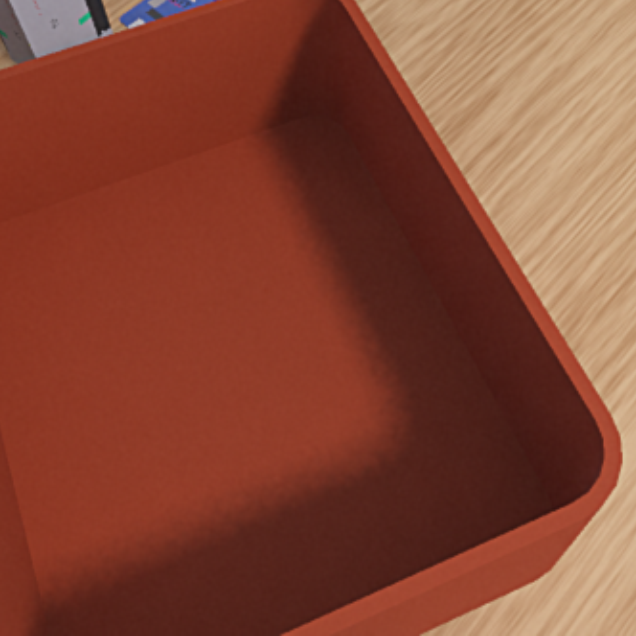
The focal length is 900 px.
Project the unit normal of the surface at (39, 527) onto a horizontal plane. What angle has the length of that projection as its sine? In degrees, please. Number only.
0

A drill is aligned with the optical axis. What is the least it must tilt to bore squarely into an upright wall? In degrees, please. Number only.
63

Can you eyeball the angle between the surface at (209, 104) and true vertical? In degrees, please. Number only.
0

